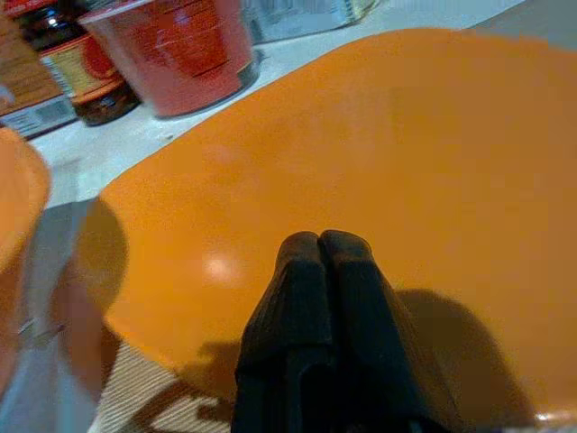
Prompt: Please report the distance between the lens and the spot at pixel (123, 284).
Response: 14.7 centimeters

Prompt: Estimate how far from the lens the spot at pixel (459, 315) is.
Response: 9.3 centimeters

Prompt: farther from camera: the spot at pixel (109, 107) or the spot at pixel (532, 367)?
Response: the spot at pixel (109, 107)

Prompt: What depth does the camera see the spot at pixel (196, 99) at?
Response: 29.6 centimeters

